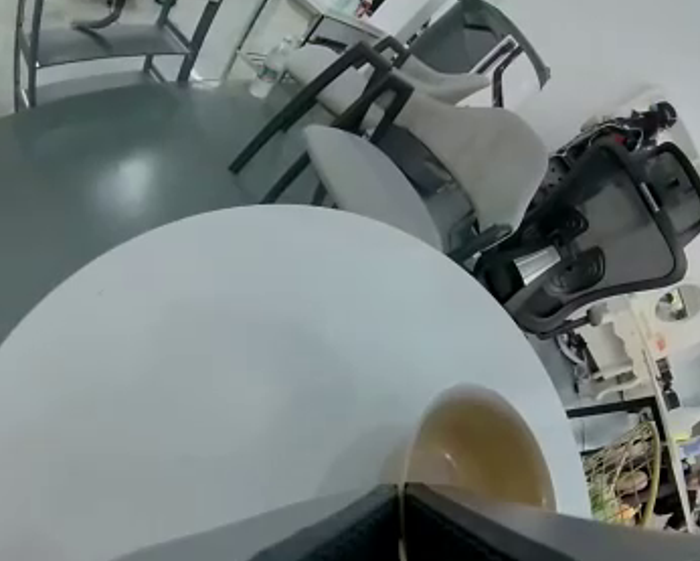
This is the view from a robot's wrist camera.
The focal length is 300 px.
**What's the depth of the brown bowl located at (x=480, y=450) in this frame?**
approx. 14.2 centimeters

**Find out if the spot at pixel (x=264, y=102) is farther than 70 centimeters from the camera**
yes

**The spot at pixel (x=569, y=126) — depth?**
approx. 200.3 centimeters

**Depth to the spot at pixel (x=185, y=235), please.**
approx. 14.9 centimeters

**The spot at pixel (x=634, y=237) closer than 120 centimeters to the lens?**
yes

